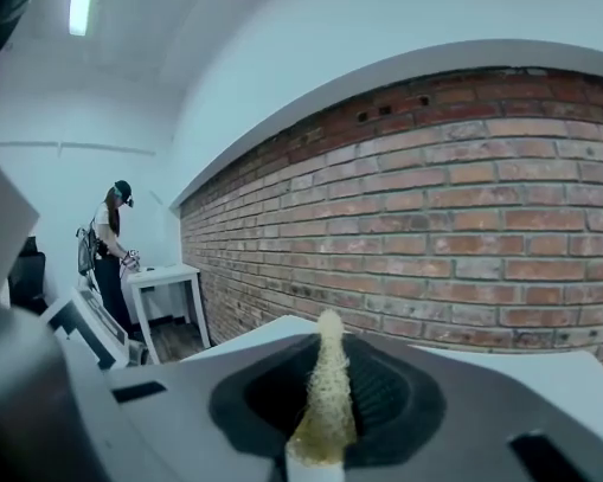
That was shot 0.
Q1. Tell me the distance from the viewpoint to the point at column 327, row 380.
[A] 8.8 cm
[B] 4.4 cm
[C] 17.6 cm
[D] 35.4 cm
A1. [A] 8.8 cm

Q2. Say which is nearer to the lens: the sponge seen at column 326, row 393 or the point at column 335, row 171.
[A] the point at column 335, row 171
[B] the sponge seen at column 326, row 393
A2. [B] the sponge seen at column 326, row 393

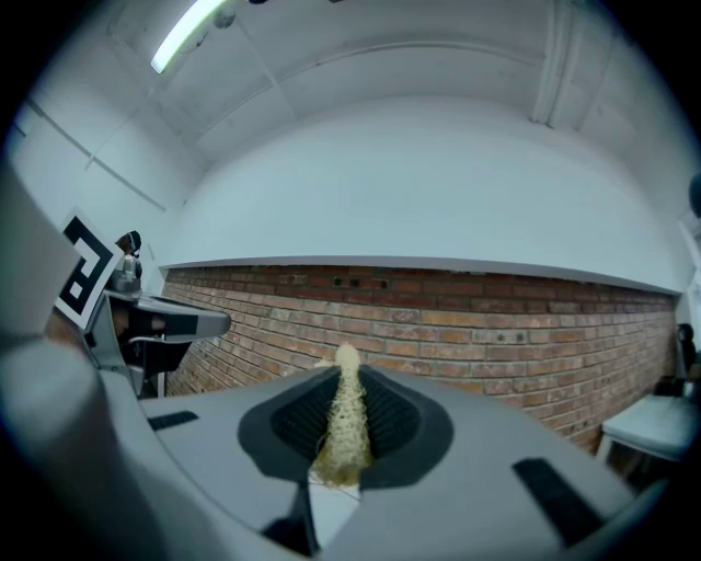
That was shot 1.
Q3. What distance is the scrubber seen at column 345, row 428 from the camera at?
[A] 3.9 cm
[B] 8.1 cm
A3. [B] 8.1 cm

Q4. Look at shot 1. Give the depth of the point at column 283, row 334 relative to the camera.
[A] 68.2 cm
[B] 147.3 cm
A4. [A] 68.2 cm

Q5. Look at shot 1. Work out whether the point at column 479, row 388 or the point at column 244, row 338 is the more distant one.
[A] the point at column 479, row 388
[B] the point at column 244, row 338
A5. [B] the point at column 244, row 338

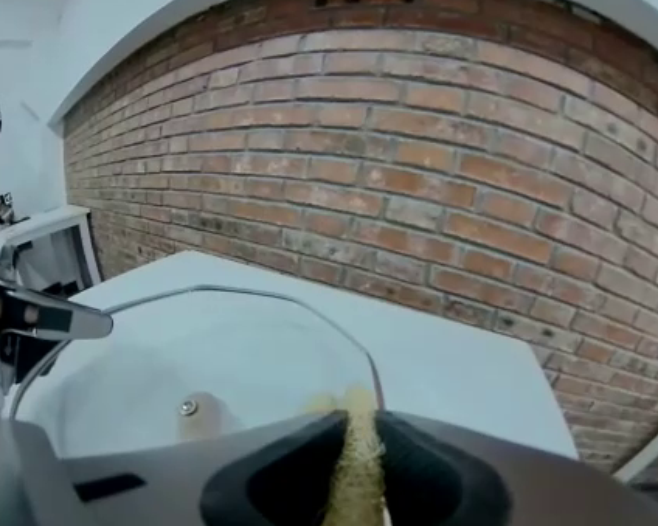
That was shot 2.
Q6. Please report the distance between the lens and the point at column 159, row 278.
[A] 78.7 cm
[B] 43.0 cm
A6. [B] 43.0 cm

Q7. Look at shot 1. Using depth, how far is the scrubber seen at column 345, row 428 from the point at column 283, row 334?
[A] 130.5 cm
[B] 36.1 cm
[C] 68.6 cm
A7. [C] 68.6 cm

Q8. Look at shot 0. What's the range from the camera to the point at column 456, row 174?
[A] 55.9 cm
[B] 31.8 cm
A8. [B] 31.8 cm

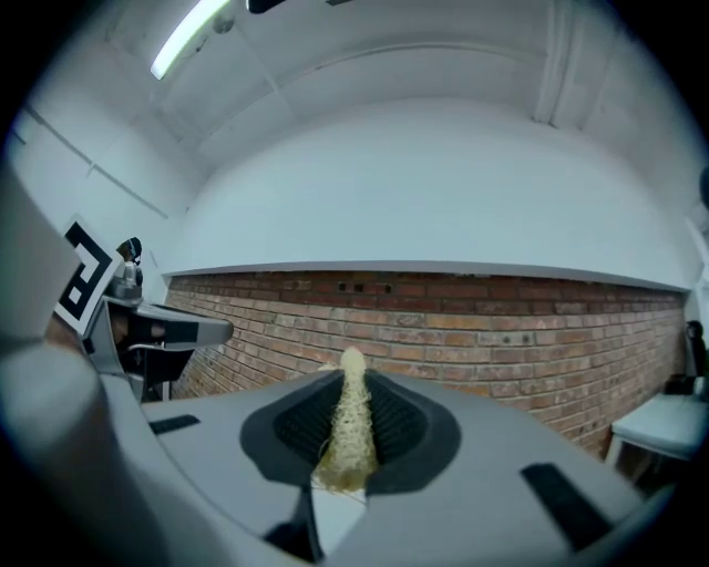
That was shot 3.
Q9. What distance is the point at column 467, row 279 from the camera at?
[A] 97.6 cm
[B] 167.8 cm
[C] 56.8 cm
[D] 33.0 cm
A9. [C] 56.8 cm

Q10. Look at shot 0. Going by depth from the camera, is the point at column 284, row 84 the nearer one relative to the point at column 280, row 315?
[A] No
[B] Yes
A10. [B] Yes

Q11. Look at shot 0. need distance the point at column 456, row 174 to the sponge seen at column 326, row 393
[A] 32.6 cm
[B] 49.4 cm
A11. [B] 49.4 cm

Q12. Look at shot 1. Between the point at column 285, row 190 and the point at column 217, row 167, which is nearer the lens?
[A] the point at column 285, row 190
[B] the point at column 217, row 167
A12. [A] the point at column 285, row 190

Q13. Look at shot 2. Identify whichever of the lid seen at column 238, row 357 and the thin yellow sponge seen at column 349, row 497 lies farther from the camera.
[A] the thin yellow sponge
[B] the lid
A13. [B] the lid

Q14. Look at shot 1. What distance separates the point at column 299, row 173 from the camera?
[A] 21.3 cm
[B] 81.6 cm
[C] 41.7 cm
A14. [B] 81.6 cm

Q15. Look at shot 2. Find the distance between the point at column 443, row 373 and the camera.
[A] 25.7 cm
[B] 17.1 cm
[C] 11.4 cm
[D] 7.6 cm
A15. [A] 25.7 cm

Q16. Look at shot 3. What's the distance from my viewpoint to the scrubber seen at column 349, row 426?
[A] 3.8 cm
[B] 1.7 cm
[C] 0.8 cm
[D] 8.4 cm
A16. [D] 8.4 cm

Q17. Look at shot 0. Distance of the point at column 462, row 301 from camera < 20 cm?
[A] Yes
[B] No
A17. [B] No

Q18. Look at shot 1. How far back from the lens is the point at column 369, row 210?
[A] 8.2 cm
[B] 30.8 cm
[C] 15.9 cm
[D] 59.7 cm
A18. [D] 59.7 cm

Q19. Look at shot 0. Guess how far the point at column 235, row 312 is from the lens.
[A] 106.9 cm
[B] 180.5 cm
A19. [A] 106.9 cm

